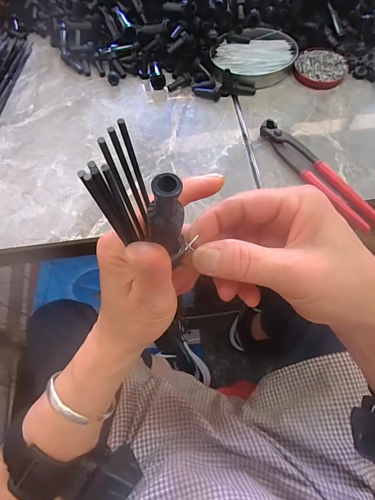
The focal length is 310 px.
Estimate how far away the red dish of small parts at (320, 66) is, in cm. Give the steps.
Opposite edges: (293, 69), (348, 69)
Actual size ≈ 8.7 cm
Size in pixels = 348 - 293 = 55 px
Depth = focal length * actual size / size in pixels = 310 * 8.7 / 55 = 49.0 cm
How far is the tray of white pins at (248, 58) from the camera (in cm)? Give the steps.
Opposite edges: (209, 54), (298, 54)
Actual size ≈ 14.1 cm
Size in pixels = 298 - 209 = 89 px
Depth = focal length * actual size / size in pixels = 310 * 14.1 / 89 = 49.1 cm
